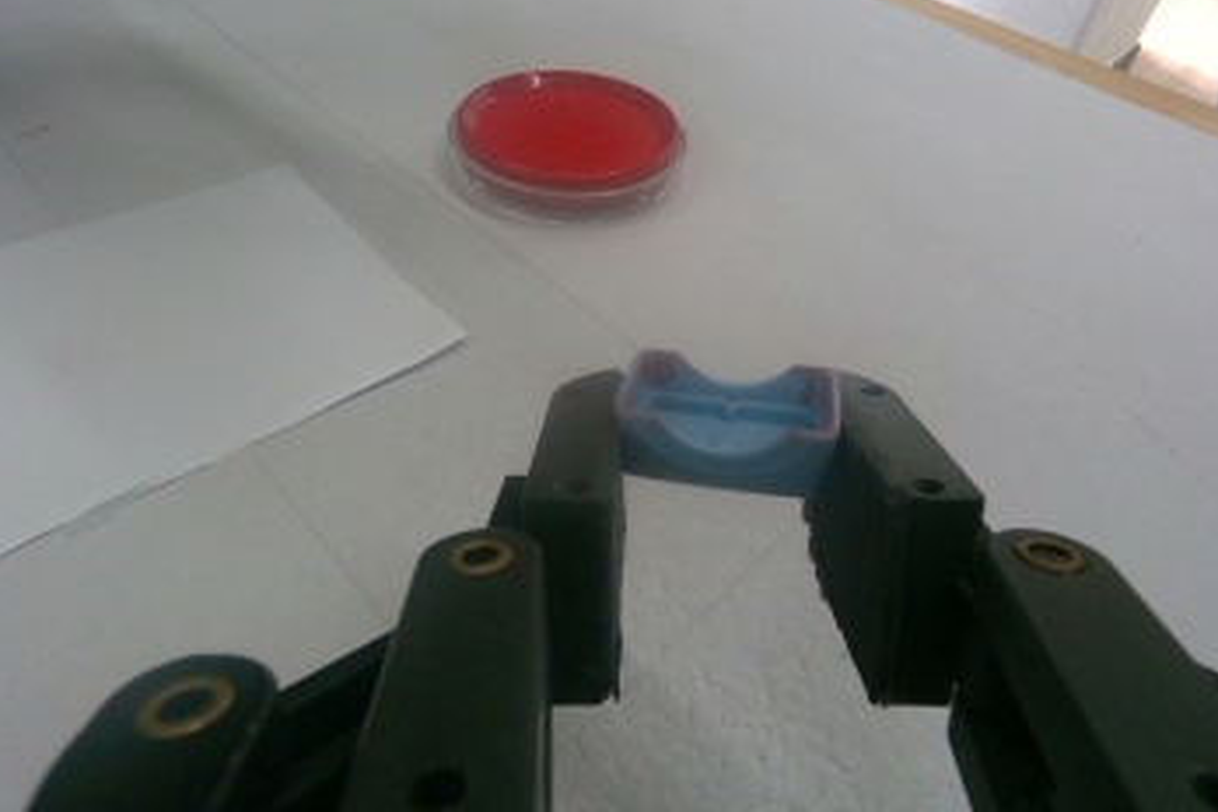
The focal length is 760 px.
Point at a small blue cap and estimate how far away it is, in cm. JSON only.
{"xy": [729, 425], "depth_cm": 8.0}
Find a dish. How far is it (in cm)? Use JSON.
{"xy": [565, 141], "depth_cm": 25.2}
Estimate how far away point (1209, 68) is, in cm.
193.1
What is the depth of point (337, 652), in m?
0.14
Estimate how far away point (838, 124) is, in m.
0.30
